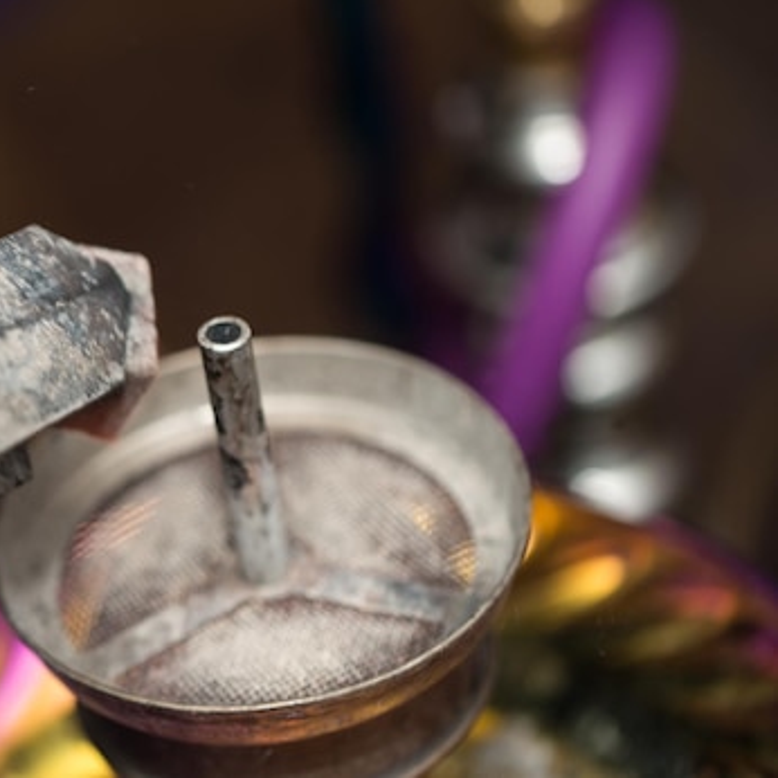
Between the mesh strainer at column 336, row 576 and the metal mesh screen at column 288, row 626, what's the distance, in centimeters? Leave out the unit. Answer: 1.1
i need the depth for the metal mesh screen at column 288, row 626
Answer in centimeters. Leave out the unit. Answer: 39.2
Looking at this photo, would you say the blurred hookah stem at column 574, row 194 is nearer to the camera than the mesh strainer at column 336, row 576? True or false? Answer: false
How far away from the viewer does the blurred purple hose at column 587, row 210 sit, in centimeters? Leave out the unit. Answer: 59.6
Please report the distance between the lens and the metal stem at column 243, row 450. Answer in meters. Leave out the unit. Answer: 0.381
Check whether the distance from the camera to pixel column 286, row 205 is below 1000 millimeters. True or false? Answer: true
